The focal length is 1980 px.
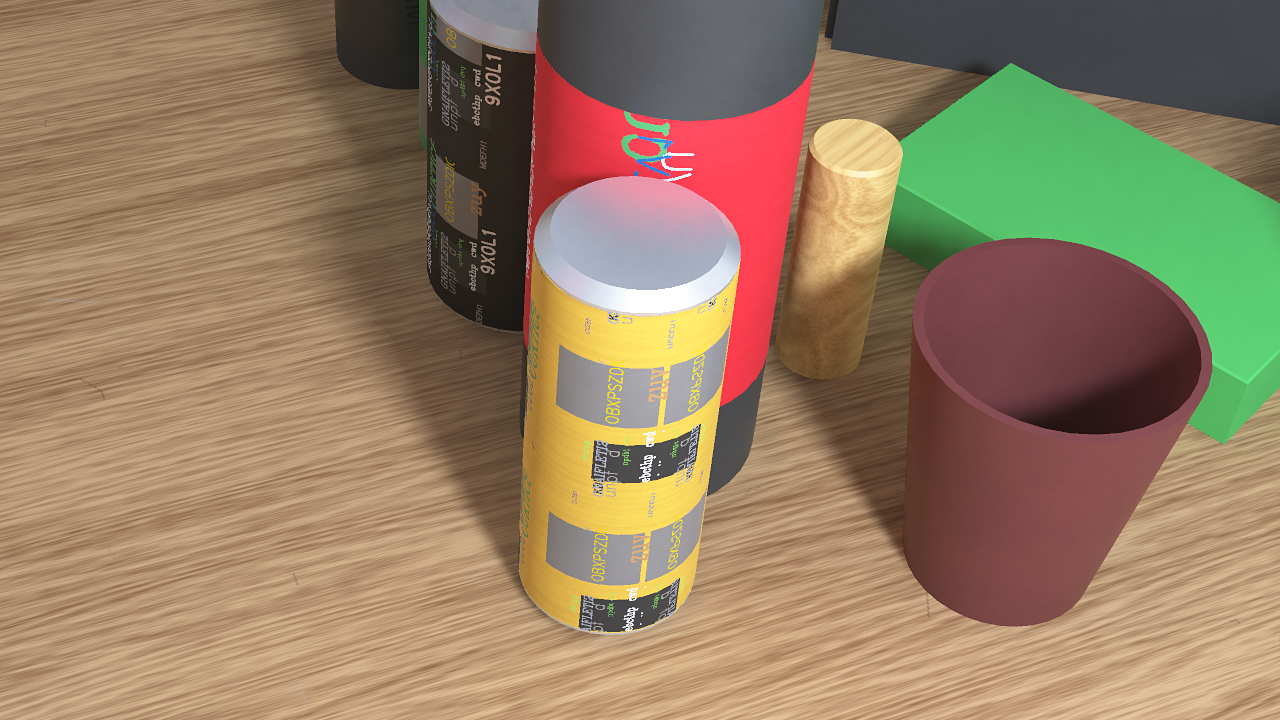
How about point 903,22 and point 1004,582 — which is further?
point 903,22

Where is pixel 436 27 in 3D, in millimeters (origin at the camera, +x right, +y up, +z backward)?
(-62, 101, -600)

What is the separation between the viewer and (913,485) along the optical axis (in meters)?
0.580

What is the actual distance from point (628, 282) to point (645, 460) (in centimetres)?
5.8

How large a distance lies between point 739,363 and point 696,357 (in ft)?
0.272

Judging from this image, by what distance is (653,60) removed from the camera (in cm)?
50.0

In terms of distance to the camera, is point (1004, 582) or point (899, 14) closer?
point (1004, 582)

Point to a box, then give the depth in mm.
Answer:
(1109, 202), 698 mm

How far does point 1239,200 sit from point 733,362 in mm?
228

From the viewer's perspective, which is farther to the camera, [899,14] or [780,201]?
[899,14]

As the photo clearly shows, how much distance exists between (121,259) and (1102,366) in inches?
13.02

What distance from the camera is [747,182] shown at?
534 mm

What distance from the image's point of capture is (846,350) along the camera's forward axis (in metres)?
0.655

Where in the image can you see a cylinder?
[837, 247]

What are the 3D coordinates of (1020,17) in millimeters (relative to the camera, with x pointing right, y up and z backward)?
(149, 135, -779)

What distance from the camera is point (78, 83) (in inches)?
29.59

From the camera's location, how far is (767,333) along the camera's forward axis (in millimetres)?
597

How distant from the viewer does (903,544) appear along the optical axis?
0.611 metres

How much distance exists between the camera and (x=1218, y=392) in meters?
0.645
